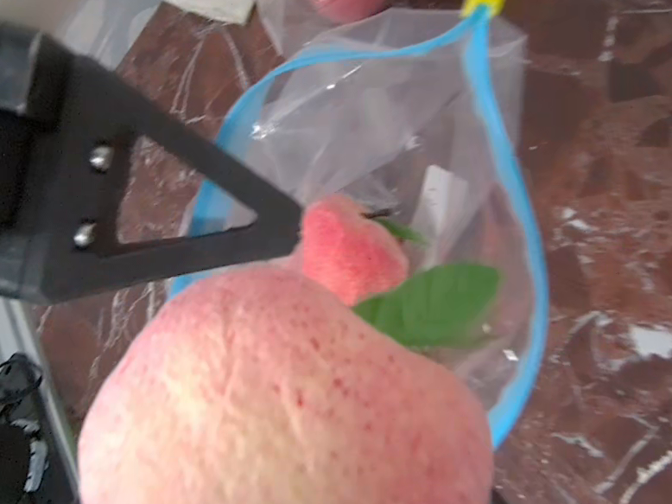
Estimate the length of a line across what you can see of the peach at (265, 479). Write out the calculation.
True size ≈ 5.7 cm
Edge pixels: (80, 479), (491, 479)
Apparent size = 491 − 80 = 411 px
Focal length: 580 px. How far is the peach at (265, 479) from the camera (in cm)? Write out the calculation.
Distance = focal length × true size ÷ apparent size = 580 × 5.7 ÷ 411 = 8.0 cm
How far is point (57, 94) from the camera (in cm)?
15.8
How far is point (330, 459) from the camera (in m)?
0.074
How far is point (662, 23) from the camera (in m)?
0.321
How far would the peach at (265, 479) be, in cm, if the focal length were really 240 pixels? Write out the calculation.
Distance = focal length × true size ÷ apparent size = 240 × 5.7 ÷ 411 = 3.3 cm
